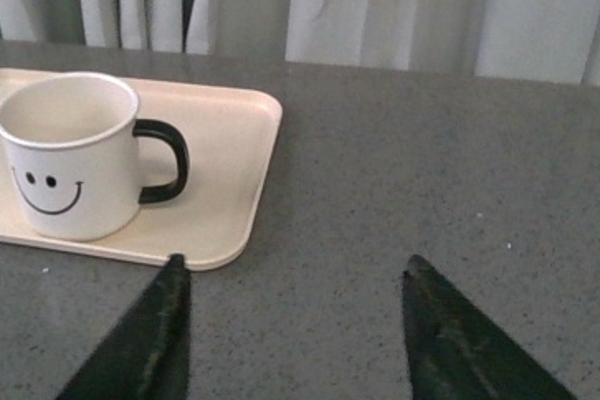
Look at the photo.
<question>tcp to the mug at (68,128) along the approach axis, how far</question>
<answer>34.0 cm.</answer>
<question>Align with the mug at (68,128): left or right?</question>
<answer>Left.</answer>
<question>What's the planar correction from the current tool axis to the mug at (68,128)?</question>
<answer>Left 13.7 cm, down 17.2 cm.</answer>
